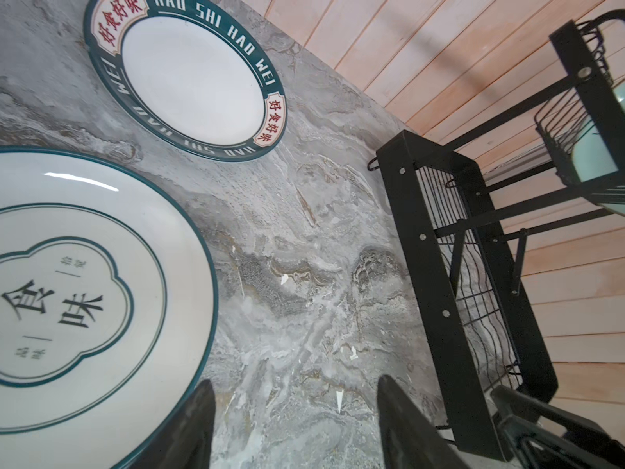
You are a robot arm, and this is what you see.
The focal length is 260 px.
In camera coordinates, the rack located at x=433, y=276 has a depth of 35.1 centimeters.
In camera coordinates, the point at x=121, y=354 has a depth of 17.5 centimeters.
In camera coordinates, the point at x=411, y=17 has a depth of 44.3 centimeters.
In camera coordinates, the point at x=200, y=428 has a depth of 7.5 centimeters.
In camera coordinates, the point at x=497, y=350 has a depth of 48.5 centimeters.
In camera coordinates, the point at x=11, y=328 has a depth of 14.6 centimeters.
